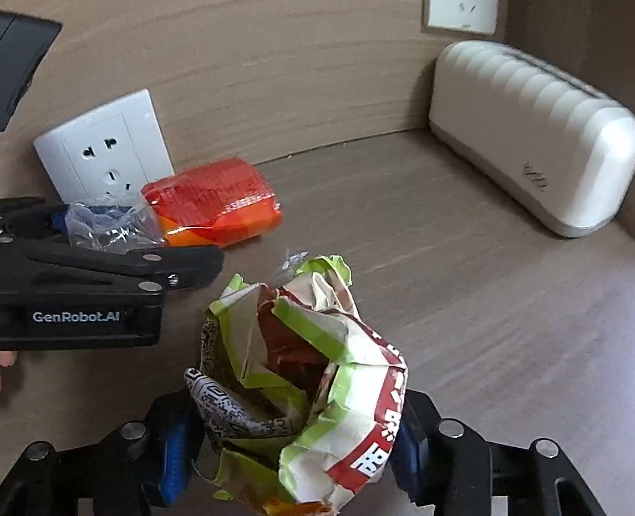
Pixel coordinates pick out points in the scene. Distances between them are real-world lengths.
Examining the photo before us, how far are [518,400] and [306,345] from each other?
114mm

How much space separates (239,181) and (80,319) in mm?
110

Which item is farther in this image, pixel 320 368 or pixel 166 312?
pixel 166 312

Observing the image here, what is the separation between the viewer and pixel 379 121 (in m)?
0.276

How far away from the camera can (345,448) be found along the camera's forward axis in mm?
65

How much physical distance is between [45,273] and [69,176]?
14.6 cm

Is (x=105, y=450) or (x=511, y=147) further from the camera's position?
(x=511, y=147)

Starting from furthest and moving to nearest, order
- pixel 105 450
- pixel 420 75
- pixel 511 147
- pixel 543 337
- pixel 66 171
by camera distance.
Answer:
pixel 420 75, pixel 511 147, pixel 66 171, pixel 543 337, pixel 105 450

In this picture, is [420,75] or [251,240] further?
[420,75]

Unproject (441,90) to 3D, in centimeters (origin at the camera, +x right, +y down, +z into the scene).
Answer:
(10.5, -14.0, 24.7)

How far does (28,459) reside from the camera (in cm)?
4.7

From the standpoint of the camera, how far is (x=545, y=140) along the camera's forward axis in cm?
17.4

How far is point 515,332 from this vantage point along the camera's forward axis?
0.495ft

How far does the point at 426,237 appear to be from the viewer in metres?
0.198

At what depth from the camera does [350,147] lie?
0.272 m

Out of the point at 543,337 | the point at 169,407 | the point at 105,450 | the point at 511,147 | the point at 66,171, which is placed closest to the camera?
the point at 105,450

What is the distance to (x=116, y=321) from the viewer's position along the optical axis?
9.1cm

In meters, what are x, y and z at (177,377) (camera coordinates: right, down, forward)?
(-0.064, 0.054, 0.141)

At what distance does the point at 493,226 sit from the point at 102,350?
0.247m

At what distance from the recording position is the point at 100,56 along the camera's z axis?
0.150 m

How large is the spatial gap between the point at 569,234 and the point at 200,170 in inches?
9.48

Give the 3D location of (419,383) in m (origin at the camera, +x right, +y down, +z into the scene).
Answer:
(0.045, 0.054, 0.137)

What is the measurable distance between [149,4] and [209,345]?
0.198 metres
